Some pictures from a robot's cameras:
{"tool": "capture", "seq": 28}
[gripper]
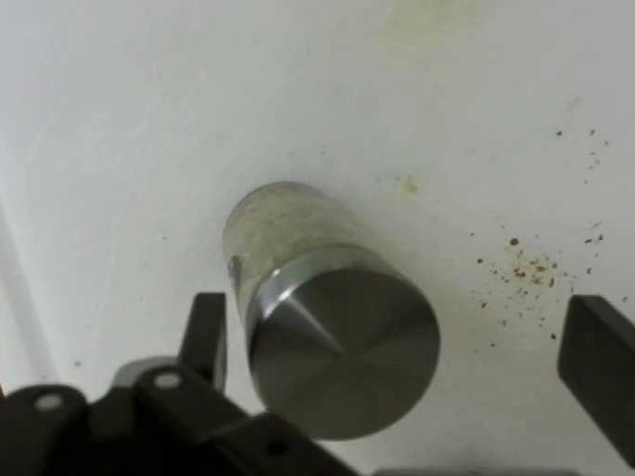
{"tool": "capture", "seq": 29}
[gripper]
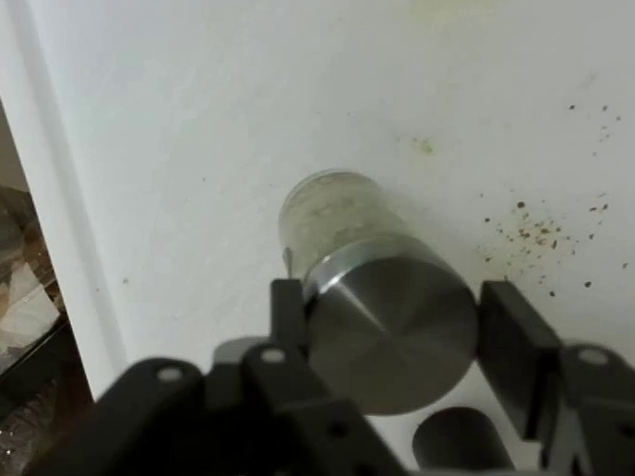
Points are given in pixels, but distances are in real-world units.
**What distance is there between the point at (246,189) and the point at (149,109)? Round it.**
5 centimetres

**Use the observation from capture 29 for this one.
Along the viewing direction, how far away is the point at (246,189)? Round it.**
27 centimetres

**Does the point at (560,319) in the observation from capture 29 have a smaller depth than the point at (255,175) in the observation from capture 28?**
nope

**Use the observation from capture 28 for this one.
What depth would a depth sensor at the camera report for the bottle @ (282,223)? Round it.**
20 centimetres

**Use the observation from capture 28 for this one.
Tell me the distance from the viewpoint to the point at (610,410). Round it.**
14 centimetres

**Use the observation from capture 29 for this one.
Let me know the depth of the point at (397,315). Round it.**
16 centimetres

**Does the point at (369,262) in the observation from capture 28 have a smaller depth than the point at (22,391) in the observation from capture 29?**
yep

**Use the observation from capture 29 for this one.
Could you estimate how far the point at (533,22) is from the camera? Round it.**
26 centimetres

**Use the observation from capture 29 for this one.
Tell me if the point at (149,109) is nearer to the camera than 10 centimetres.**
nope

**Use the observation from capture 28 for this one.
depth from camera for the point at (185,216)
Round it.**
23 centimetres

